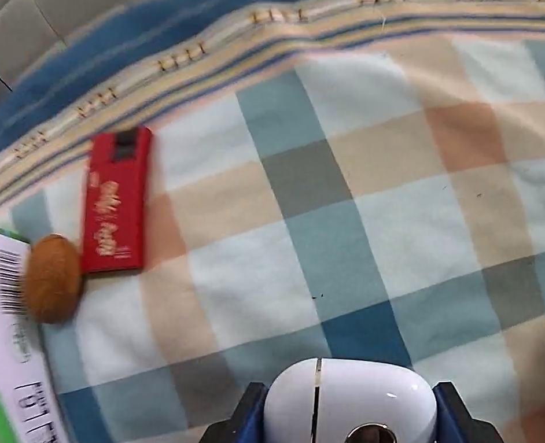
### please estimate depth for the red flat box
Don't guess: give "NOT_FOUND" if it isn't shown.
16.2 centimetres.

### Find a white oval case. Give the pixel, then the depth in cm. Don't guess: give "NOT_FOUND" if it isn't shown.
x=346, y=412, 8.9 centimetres

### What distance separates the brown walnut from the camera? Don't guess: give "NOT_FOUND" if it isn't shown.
14.5 centimetres.

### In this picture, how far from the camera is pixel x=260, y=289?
14.6 centimetres.

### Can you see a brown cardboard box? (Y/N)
N.

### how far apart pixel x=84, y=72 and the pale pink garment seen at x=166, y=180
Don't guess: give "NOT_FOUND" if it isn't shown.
NOT_FOUND

